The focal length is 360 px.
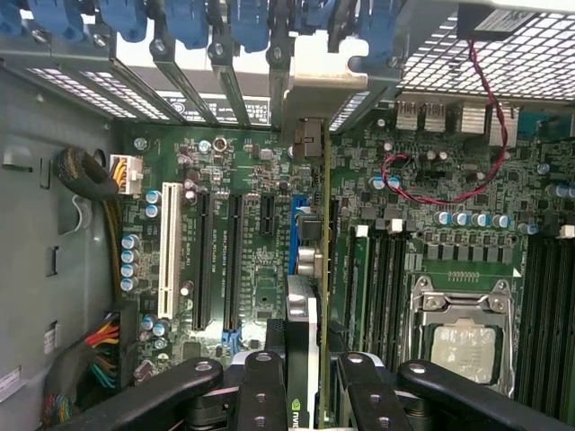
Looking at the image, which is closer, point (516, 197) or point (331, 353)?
point (331, 353)

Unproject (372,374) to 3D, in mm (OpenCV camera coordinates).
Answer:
(24, 43, 97)

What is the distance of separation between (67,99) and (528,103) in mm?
252

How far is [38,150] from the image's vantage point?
15.8cm

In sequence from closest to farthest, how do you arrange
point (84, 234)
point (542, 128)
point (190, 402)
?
point (190, 402)
point (84, 234)
point (542, 128)

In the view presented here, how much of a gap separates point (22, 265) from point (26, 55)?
8.7cm

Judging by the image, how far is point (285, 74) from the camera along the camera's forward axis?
0.130 m

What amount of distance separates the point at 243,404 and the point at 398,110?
0.193m

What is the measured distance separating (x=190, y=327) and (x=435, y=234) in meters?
0.176

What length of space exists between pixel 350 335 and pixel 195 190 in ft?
0.458

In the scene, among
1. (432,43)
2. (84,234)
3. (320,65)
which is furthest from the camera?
(84,234)

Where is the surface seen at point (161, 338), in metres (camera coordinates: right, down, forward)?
(-0.084, 0.079, 0.235)

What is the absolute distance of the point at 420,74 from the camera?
0.567ft

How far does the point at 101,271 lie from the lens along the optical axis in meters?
0.221

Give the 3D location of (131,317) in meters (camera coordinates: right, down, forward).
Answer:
(-0.098, 0.062, 0.223)

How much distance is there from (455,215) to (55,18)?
230 mm

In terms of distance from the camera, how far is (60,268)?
180mm

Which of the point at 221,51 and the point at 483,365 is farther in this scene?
the point at 483,365

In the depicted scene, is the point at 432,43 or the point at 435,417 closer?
the point at 435,417

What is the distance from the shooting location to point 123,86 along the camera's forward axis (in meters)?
0.153

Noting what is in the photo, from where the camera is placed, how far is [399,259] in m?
0.236

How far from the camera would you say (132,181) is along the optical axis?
0.215m

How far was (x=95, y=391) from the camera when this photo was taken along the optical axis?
7.92 inches
